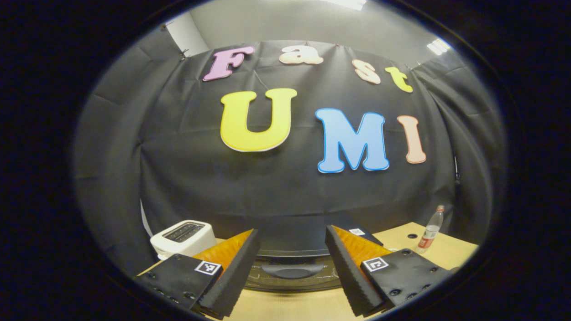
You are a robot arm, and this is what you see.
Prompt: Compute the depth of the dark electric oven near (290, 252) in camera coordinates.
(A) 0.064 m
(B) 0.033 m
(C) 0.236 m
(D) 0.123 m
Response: (C)

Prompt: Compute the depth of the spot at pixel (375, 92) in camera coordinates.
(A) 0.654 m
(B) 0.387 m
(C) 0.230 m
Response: (A)

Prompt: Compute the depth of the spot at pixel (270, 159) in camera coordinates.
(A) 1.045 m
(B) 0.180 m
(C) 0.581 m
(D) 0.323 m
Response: (C)

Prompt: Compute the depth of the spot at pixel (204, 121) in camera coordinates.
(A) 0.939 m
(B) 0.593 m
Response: (B)

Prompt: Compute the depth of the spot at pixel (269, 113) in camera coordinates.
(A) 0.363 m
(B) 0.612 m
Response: (B)

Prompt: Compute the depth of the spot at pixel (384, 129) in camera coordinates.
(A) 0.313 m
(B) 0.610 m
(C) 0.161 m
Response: (B)

